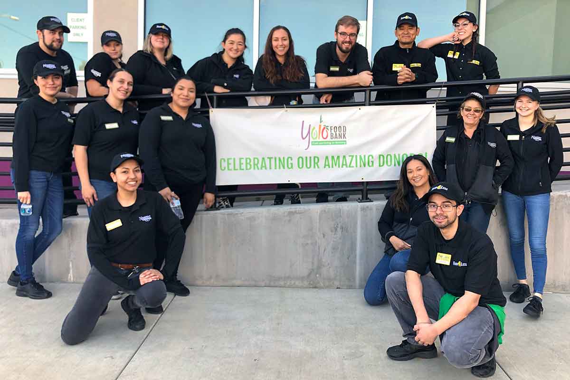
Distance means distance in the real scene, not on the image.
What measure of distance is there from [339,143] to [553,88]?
159 inches

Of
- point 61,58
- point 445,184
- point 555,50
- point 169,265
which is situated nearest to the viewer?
point 445,184

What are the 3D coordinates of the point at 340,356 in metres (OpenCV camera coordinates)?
(0.38, 1.14, 3.62)

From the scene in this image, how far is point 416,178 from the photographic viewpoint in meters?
4.57

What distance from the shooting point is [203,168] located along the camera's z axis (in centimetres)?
490

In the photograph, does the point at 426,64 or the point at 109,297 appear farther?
the point at 426,64

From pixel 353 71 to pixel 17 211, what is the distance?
387cm

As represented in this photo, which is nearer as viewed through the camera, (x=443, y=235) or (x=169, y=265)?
(x=443, y=235)

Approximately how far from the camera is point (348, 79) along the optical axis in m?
5.15

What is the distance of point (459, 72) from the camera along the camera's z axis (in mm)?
5438

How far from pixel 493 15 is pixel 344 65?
348 cm

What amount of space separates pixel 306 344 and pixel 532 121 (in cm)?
273

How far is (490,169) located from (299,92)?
1.90 m

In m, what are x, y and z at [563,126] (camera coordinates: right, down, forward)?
(3.80, -0.87, 7.25)

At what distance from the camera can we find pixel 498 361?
11.7ft

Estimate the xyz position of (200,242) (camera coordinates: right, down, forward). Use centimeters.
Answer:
(-83, 52, 520)

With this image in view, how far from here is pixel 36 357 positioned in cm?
354

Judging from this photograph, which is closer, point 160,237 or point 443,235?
point 443,235

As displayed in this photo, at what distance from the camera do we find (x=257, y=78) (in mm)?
5281

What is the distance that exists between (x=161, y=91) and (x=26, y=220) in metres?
1.69

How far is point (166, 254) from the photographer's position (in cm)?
441

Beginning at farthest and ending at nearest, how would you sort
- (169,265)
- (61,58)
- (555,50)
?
(555,50) → (61,58) → (169,265)

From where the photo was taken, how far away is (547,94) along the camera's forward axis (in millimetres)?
5312
